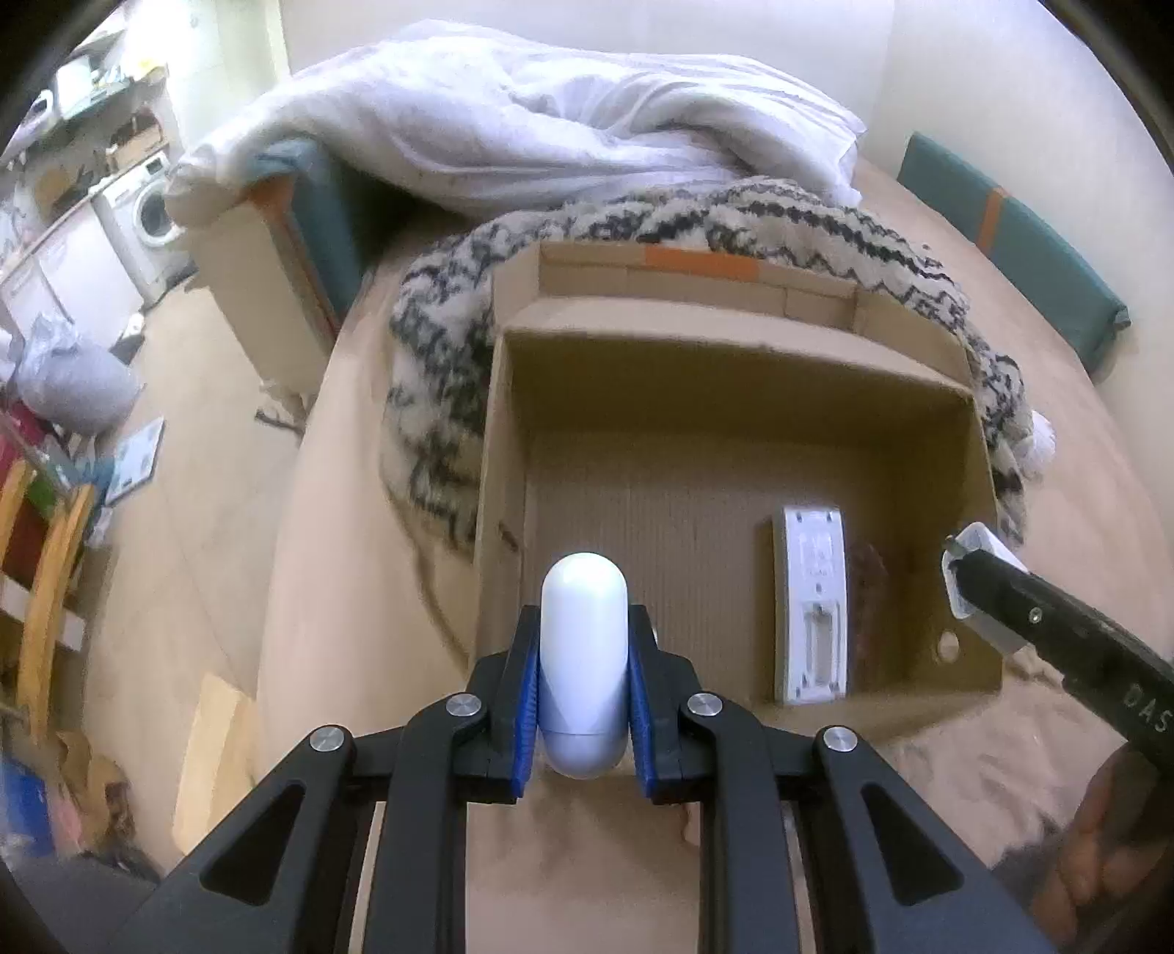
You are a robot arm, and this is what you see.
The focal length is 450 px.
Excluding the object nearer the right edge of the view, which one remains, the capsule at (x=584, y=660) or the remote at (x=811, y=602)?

the capsule

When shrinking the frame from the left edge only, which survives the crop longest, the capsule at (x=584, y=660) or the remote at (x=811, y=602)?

the remote

